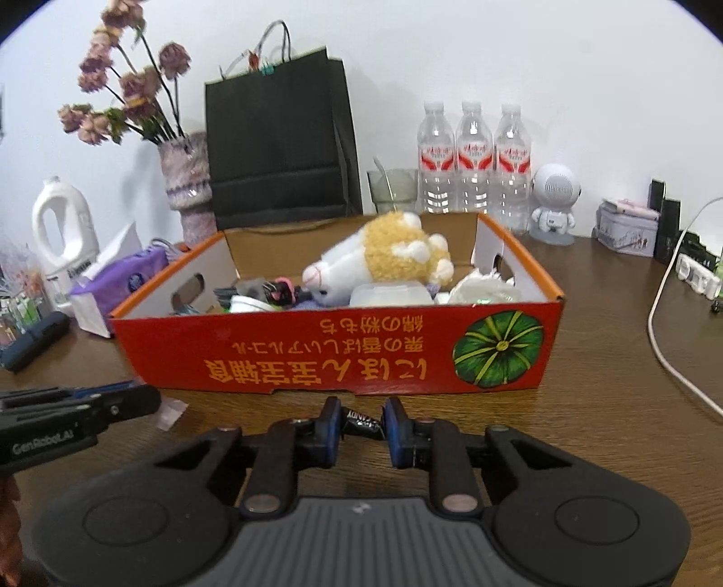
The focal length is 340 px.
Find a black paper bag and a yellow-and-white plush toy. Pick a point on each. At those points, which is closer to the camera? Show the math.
Black paper bag: pixel (282, 147), depth ≈ 47.8 cm
Yellow-and-white plush toy: pixel (390, 249), depth ≈ 25.5 cm
Compare the depths: 25.5 < 47.8
Answer: yellow-and-white plush toy
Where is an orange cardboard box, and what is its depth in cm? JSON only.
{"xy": [430, 349], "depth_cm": 19.5}
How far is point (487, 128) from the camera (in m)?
0.45
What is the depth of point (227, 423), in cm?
21.3
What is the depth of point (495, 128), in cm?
46.2
